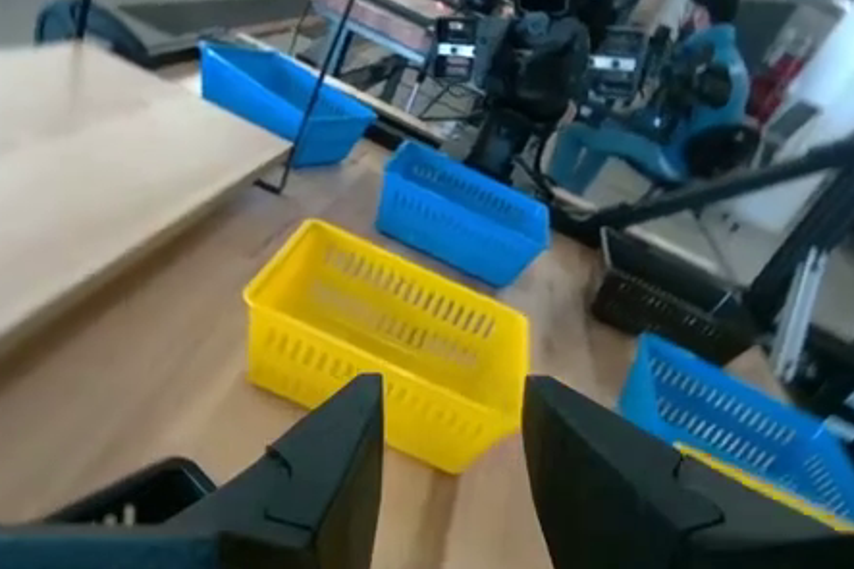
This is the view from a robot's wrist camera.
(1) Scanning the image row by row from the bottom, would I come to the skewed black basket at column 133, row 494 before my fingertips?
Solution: Yes.
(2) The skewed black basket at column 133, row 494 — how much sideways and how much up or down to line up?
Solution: 0.098 m left and 0.072 m down, then it's aligned.
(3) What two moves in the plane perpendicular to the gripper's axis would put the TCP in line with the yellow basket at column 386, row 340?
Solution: The in-plane displacement from the gripper axis to the yellow basket at column 386, row 340 amounts to 0.025 m left and 0.111 m down.
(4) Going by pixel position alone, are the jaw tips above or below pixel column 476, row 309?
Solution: The jaw tips appear below pixel column 476, row 309 in the image.
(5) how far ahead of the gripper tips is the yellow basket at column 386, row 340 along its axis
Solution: About 0.280 m along the axis.
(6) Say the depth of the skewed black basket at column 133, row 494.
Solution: Depth: 0.199 m.
